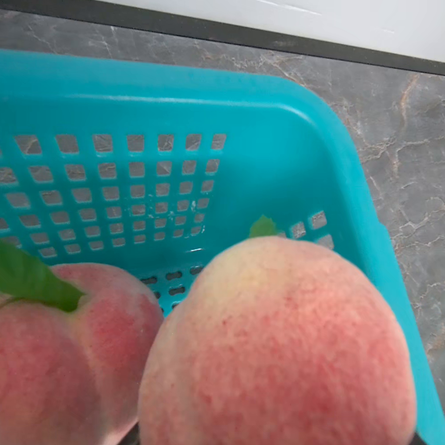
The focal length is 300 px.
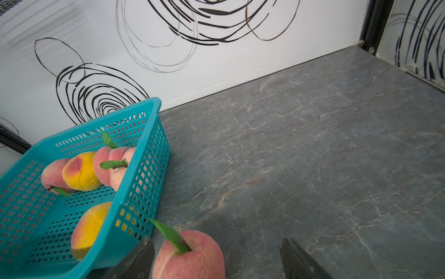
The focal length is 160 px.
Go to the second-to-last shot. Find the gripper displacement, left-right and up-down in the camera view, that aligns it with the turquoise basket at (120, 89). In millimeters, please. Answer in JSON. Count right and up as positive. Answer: {"right_mm": -45, "up_mm": 89}
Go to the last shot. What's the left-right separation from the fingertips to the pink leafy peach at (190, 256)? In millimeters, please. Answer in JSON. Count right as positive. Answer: {"right_mm": -26}
